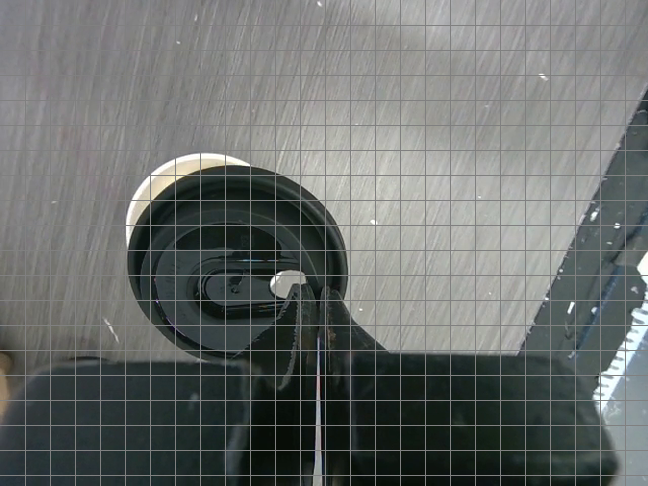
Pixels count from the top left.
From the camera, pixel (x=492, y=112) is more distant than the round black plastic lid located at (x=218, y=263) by 18 centimeters.
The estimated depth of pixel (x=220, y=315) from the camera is 15 centimeters.
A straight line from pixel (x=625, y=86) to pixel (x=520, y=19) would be 12 centimeters long.
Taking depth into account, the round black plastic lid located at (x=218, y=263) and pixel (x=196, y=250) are 1 centimeter apart.
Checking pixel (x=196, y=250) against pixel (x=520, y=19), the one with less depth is pixel (x=196, y=250).
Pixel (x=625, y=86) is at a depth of 34 centimeters.
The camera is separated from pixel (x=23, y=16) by 27 centimeters.
